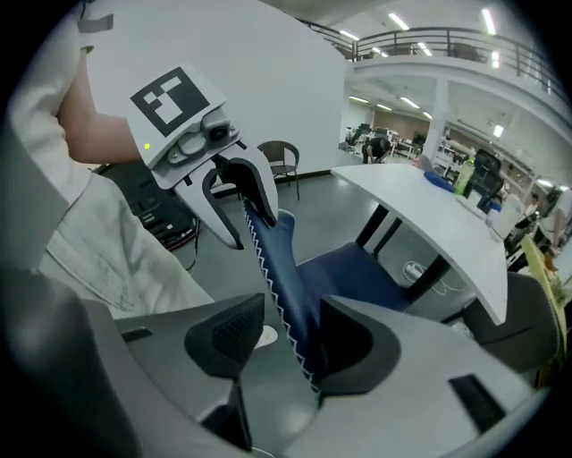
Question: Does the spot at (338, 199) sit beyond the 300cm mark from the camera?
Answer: no

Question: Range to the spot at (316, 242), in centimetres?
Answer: 122.6cm

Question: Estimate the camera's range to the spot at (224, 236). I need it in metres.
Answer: 0.132m

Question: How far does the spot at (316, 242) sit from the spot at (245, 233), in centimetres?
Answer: 74.2cm

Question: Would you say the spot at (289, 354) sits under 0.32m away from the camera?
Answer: no

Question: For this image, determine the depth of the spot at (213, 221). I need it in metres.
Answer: 0.126m

